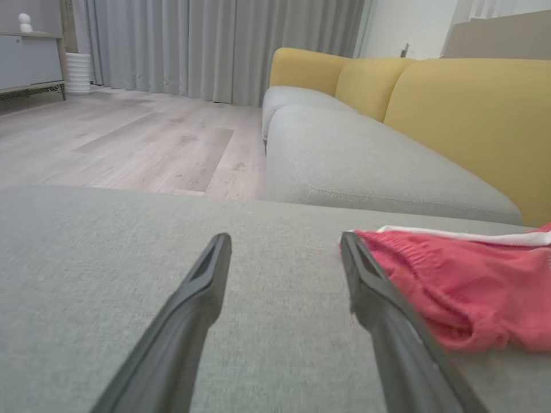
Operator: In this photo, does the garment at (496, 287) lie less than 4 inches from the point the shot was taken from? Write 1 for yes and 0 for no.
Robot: 0
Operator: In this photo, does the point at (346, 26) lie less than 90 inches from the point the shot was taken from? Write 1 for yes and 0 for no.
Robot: 0
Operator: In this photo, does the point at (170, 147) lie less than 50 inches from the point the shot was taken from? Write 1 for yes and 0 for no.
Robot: 0
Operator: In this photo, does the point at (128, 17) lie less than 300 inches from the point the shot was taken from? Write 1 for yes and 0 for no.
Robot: 1
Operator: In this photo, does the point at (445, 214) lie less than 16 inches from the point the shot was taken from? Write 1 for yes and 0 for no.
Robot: 0
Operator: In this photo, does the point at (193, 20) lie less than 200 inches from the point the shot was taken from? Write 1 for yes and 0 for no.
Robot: 1
